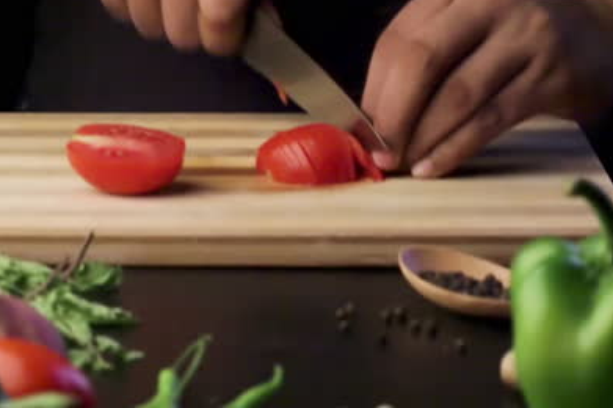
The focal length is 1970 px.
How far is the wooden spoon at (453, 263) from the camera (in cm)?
95.3
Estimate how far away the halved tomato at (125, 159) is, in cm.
107.2
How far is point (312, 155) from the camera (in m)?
1.107
